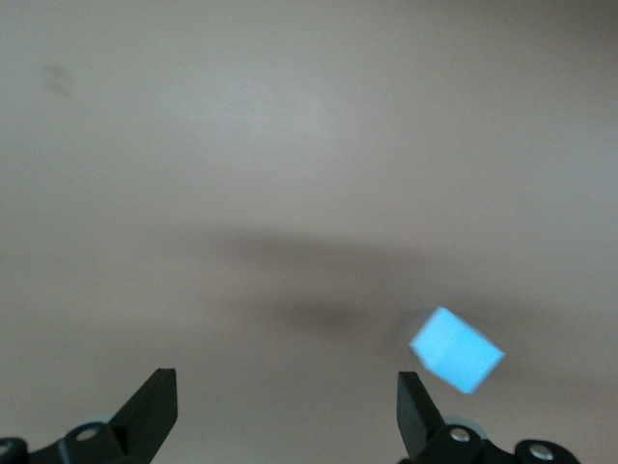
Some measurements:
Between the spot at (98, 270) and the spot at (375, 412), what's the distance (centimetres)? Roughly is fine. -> Approximately 37 centimetres
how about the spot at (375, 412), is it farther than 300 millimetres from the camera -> Yes
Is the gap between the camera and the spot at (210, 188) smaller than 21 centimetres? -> No
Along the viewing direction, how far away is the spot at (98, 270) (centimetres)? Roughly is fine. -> Approximately 42 centimetres
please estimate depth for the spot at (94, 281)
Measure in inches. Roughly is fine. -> Approximately 17 inches
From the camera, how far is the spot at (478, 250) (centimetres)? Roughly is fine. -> Approximately 43 centimetres
